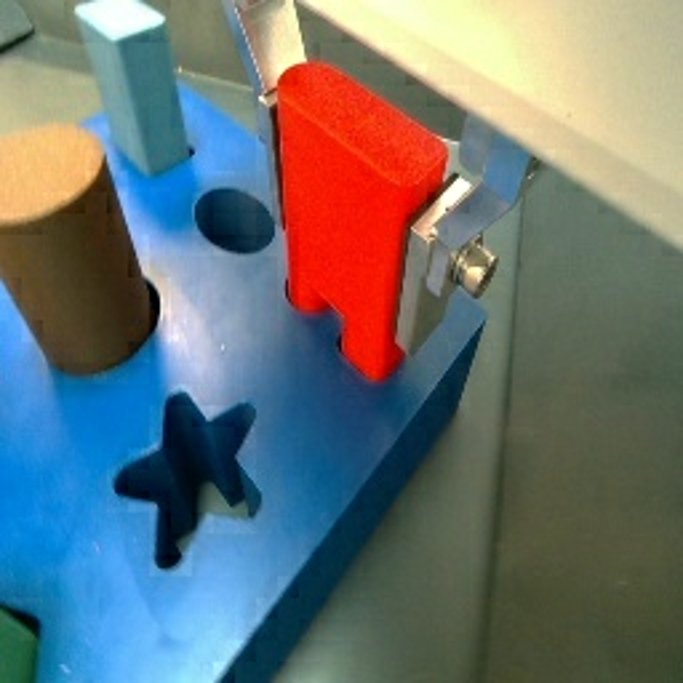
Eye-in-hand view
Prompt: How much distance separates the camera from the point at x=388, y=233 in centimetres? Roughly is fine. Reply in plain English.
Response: The camera is 11 cm from the point at x=388, y=233.

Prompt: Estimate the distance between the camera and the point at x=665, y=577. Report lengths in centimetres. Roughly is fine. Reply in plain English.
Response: Maybe 12 cm.

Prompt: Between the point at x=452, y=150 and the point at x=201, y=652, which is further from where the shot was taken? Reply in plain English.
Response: Looks like the point at x=452, y=150.

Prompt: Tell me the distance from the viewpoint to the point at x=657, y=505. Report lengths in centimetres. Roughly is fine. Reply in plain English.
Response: 13 cm, roughly.

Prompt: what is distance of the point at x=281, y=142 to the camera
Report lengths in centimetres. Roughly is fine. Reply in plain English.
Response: 13 cm.

